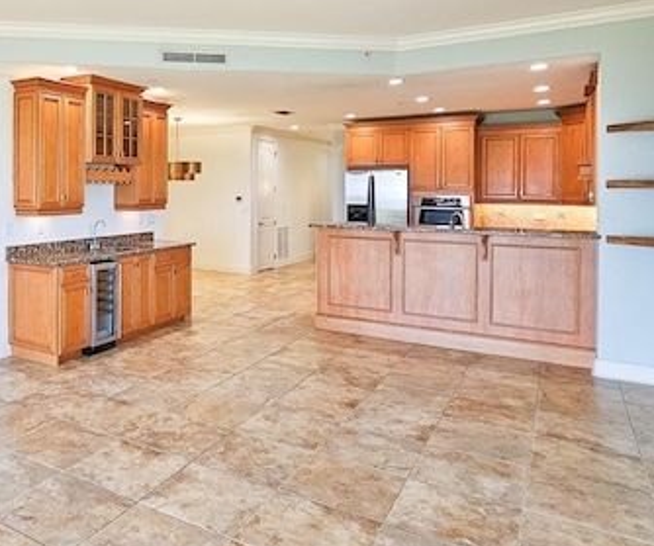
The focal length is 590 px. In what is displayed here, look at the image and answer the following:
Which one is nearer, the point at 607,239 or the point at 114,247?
the point at 607,239

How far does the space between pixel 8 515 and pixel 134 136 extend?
4.04 m

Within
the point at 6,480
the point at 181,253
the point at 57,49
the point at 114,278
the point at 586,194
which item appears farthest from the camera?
the point at 586,194

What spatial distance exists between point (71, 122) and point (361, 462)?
3744 mm

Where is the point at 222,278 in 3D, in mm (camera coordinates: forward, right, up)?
(9476, -1748, -67)

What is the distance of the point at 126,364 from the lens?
4826 mm

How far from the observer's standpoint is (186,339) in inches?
225

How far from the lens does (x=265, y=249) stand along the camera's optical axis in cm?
1047

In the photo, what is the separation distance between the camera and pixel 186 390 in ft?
14.1

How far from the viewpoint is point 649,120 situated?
4.64m

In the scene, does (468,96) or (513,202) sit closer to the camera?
(468,96)

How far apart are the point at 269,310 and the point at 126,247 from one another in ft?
6.79

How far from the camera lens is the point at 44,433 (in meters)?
3.42

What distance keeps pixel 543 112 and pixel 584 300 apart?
12.0 feet

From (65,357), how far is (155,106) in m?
2.96

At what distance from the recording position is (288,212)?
1136cm

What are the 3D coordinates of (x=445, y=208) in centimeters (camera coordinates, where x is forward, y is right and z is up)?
(821, 150, 91)

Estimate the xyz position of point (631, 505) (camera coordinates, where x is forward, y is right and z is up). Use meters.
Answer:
(3.19, 1.34, -1.03)

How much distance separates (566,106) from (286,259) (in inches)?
219

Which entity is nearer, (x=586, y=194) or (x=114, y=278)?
(x=114, y=278)

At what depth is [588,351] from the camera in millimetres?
5353

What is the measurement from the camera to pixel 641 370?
16.5 feet

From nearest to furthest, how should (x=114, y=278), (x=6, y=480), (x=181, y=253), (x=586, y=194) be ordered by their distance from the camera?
(x=6, y=480)
(x=114, y=278)
(x=181, y=253)
(x=586, y=194)
